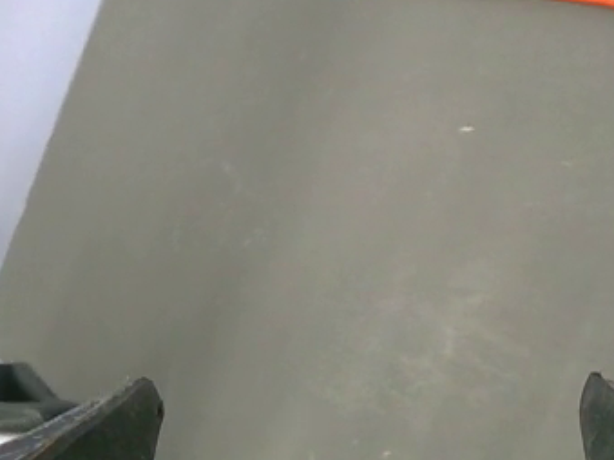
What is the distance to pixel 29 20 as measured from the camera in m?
0.675

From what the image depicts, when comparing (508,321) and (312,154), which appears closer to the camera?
(508,321)

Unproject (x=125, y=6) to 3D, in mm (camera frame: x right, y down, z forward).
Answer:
(-151, -188, 641)

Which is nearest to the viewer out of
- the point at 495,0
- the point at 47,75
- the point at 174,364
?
the point at 495,0

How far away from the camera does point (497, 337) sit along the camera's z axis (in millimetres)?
353

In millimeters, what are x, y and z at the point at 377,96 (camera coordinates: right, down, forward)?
(44, -81, 443)

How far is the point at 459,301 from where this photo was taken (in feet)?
1.221

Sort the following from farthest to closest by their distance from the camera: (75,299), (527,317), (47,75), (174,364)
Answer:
1. (47,75)
2. (75,299)
3. (174,364)
4. (527,317)

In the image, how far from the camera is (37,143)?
708mm

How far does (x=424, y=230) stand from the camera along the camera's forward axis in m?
0.398

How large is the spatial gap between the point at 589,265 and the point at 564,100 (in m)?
0.090

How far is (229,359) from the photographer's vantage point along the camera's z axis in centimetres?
46.6

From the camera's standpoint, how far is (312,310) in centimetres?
43.3

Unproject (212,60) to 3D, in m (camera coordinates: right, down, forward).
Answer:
(-0.068, -0.124, 0.551)

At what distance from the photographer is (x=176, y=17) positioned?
0.593 metres

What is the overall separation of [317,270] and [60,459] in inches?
13.26

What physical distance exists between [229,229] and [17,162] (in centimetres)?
30.2

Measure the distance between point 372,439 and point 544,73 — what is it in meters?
0.219

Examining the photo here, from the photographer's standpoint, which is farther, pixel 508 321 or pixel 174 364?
pixel 174 364

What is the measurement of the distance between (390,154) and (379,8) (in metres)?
0.101

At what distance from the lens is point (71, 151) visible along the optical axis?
0.641 metres

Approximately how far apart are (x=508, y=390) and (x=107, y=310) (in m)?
0.331

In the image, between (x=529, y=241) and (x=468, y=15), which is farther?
(x=468, y=15)
